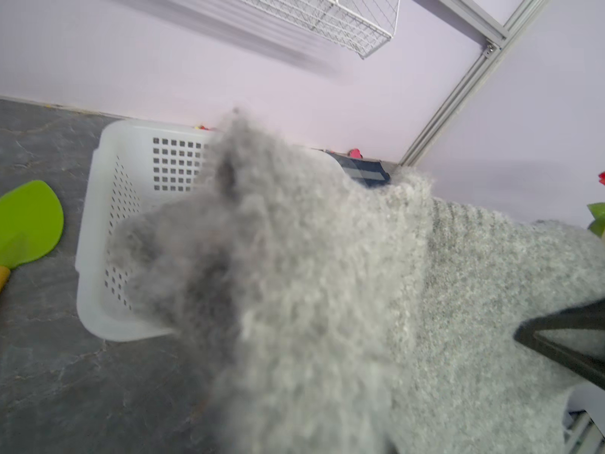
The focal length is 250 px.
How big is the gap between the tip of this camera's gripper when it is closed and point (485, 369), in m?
0.142

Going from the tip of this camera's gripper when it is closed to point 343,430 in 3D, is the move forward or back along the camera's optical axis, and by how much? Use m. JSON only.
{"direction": "back", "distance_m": 0.035}

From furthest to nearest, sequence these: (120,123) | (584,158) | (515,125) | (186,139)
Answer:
(515,125)
(584,158)
(186,139)
(120,123)

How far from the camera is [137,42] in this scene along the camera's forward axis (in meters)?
0.435

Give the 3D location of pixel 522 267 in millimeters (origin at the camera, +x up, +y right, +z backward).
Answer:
(-26, 151, -165)

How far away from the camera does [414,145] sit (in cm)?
81.7

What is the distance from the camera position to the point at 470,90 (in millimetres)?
669

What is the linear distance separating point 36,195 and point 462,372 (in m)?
0.482

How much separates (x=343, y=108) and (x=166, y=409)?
63.9cm

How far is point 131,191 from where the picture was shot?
34.4cm

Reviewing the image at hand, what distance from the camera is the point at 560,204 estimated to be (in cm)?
52.8

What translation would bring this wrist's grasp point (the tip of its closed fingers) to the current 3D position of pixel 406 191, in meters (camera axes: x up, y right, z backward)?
(0.067, 0.050, -0.039)

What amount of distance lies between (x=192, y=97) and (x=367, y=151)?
497mm

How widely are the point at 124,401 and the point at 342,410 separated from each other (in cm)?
29.7

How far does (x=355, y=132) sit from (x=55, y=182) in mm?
627

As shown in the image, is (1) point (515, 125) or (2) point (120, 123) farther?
(1) point (515, 125)

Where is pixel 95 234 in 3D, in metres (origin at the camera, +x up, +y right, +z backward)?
(-0.006, -0.187, -0.245)

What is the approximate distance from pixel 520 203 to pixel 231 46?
723 millimetres

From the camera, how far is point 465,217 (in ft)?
0.534

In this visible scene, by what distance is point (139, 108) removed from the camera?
1.667 feet

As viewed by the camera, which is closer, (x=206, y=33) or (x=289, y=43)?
(x=206, y=33)

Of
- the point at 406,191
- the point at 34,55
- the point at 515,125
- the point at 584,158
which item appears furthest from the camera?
the point at 515,125

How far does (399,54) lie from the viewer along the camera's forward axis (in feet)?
1.884

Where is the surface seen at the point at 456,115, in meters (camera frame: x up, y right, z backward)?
(0.307, 0.452, -0.713)

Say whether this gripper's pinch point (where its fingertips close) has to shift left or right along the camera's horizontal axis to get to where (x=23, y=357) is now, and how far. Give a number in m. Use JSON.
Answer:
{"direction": "left", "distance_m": 0.270}

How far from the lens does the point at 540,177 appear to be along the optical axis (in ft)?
1.821

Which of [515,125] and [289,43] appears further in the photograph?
[515,125]
